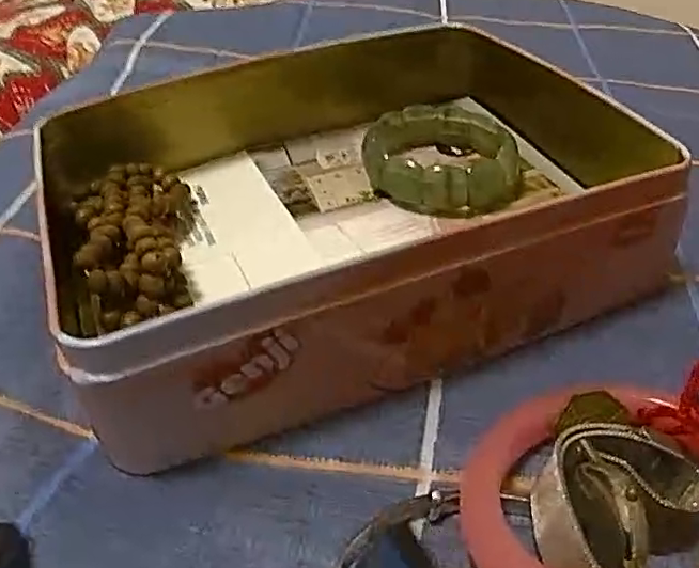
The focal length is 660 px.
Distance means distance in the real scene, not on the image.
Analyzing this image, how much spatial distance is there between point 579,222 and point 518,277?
0.079 feet

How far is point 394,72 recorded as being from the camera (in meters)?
0.299

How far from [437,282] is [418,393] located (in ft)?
0.117

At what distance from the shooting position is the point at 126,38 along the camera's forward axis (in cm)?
38.0

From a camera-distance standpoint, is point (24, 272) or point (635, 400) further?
point (24, 272)

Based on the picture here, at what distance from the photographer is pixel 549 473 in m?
0.138

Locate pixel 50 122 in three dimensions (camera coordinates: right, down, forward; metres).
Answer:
(-0.115, -0.068, 0.238)

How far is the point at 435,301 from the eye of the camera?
16.9cm

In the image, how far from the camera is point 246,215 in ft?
0.833

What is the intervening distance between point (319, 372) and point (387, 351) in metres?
0.019

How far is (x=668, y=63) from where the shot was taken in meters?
0.376

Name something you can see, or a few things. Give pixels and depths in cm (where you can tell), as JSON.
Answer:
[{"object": "green jade bracelet", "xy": [437, 157]}, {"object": "pink bangle", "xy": [607, 516]}, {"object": "pink tin", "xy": [361, 313], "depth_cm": 16.0}, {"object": "brown bead bracelet", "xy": [133, 249]}]

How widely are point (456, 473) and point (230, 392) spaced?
0.061 metres

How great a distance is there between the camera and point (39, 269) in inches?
8.95

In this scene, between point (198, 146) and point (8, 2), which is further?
point (8, 2)

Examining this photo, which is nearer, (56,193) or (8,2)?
(56,193)

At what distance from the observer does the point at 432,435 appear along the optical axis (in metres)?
0.172

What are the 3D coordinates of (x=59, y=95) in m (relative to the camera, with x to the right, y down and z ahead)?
(-0.162, -0.114, 0.345)
